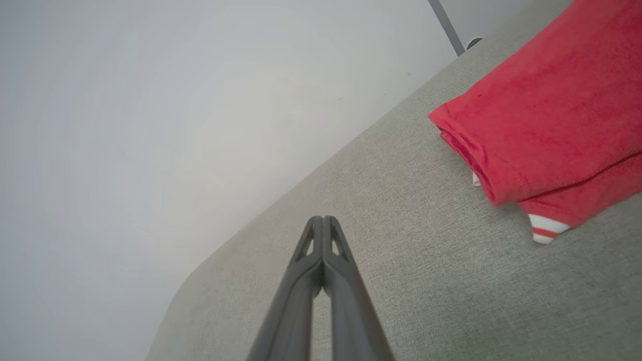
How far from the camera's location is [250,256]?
0.411m

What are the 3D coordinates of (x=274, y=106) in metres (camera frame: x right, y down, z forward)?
(-0.099, -0.162, 0.540)

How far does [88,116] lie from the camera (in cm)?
49.6

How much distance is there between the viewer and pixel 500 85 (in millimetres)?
172

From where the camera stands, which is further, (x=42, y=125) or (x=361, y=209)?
(x=42, y=125)

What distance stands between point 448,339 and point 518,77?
17.8 centimetres

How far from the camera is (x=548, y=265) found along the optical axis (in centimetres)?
13.7

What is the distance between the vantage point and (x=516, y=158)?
142 mm

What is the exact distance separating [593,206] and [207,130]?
22.94 inches

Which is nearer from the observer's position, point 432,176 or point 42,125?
point 432,176

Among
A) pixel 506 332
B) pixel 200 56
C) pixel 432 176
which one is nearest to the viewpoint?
pixel 506 332

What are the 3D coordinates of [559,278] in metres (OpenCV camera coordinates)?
(0.132, 0.054, 0.129)

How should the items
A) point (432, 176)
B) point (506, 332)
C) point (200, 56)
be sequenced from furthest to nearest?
point (200, 56), point (432, 176), point (506, 332)

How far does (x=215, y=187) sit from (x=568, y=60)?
0.606 m

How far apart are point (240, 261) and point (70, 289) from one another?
649 millimetres

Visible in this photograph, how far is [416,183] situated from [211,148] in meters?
0.466

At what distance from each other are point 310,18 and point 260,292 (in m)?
0.488

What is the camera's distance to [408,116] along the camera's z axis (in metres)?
0.330

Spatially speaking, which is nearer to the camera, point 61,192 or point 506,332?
point 506,332

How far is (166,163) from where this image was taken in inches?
21.92

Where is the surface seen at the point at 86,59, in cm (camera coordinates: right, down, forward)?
(-43.8, -22.6, 44.3)

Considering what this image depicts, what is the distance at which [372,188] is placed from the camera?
28.3 cm

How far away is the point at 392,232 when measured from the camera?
0.741 feet
